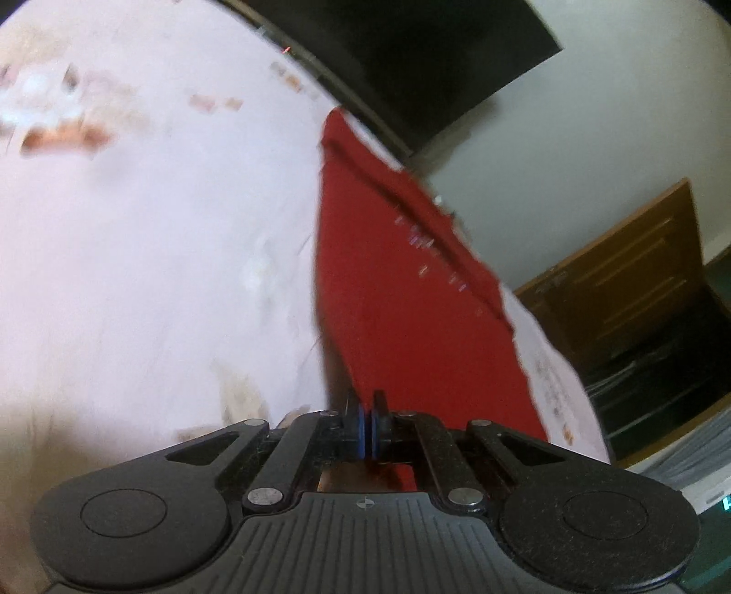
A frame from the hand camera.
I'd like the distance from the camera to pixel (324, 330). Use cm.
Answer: About 18.5 cm
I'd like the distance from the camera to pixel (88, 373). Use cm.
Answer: About 7.9 cm
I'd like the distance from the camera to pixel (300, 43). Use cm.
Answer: About 76.9 cm
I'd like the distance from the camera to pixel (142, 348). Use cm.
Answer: About 9.9 cm
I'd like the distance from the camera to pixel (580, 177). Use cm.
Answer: About 127.6 cm
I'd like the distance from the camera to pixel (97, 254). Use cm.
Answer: About 9.5 cm
